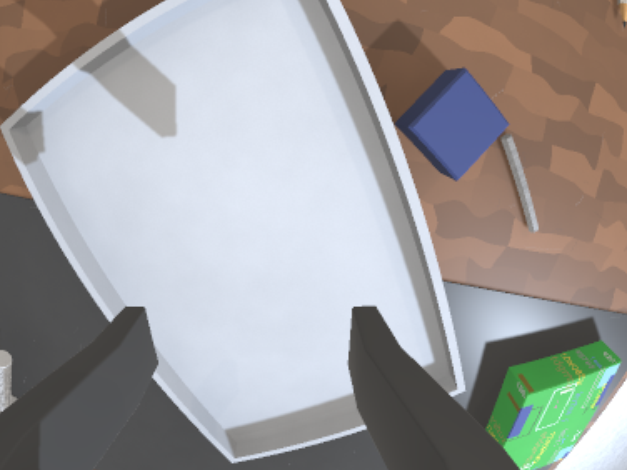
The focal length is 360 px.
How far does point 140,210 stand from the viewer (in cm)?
15.5

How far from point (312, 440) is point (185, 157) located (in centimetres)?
18.1

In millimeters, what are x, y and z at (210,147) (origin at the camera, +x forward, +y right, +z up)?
(148, -44, 38)

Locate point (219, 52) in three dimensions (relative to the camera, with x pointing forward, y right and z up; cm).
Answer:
(13.3, -3.9, 7.7)

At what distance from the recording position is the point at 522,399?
190mm

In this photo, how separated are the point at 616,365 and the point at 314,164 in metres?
0.265

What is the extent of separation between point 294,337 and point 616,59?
0.254m

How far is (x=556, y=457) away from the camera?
22.8 centimetres

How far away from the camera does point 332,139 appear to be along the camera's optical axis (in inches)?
5.91

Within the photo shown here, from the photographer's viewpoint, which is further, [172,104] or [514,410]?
[514,410]

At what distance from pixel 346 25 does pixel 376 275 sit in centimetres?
11.5

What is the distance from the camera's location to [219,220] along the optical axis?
6.30 inches

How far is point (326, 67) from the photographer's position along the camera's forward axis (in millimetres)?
139

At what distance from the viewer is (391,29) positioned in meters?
0.138

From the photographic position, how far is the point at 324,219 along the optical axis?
0.163m

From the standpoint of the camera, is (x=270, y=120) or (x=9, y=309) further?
(x=9, y=309)
